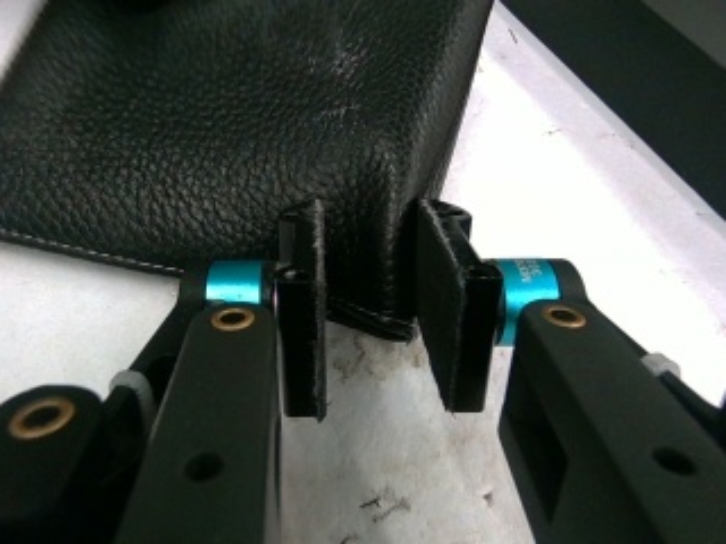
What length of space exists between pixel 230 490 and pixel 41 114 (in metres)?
0.099

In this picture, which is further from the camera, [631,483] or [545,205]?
[545,205]

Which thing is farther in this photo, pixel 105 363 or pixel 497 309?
pixel 105 363

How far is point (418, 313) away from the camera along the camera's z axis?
96 millimetres

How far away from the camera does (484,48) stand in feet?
0.569

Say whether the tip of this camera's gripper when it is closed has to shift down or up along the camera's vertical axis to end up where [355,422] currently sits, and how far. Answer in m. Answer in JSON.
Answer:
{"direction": "down", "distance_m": 0.025}

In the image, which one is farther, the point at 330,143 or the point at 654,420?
the point at 330,143

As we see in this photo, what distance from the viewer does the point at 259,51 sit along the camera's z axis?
112 millimetres

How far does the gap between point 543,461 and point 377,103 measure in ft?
0.251

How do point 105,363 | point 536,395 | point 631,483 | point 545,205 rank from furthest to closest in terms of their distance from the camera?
point 545,205, point 105,363, point 536,395, point 631,483

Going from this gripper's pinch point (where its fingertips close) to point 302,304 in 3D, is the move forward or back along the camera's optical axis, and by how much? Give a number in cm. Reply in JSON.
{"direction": "back", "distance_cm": 3.9}

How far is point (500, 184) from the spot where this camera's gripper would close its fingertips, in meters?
0.057

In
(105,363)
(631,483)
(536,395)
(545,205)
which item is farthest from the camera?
(545,205)

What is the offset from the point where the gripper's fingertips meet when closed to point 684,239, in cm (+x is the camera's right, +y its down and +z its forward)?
(8.8, -1.6, 3.1)

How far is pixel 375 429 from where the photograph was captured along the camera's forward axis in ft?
0.333

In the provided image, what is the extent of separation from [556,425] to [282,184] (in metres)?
0.066

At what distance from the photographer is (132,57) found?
0.109m

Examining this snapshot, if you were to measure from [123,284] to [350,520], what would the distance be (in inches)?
2.66

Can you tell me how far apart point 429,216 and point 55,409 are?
2.54 inches

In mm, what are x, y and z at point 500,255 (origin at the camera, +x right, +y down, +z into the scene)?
(35, -4, 130)

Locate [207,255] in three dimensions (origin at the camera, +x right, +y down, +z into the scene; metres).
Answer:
(-0.031, -0.003, 0.096)

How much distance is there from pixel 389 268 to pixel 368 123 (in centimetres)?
3.2

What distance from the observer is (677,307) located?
131 millimetres

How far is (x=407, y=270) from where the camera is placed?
9.8 centimetres

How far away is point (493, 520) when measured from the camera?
9.7 cm

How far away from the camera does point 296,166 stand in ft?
0.331

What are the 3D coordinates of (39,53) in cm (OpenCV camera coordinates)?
(-7.4, -5.0, 10.8)
